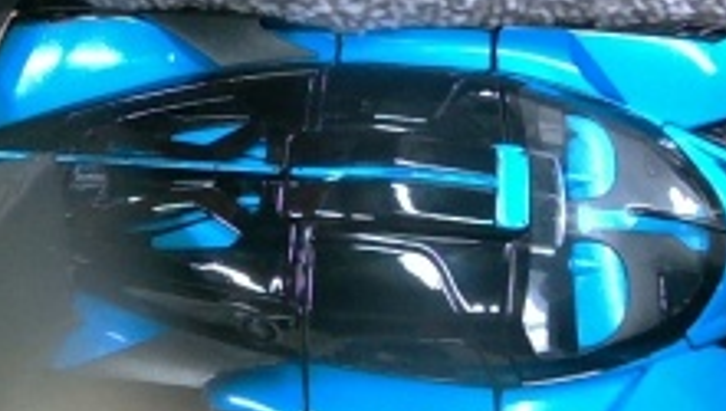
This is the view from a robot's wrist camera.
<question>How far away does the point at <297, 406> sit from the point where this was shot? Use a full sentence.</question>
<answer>The distance from the camera to the point at <297, 406> comes out to 3.7 in.</answer>
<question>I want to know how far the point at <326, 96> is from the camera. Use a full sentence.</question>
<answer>The camera sees the point at <326, 96> at a depth of 3.9 in.</answer>
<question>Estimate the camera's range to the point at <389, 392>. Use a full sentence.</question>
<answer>The distance from the camera to the point at <389, 392> comes out to 3.7 in.</answer>
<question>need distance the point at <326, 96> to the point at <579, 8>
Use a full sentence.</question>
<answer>The Euclidean distance from the point at <326, 96> to the point at <579, 8> measures 1.8 in.</answer>
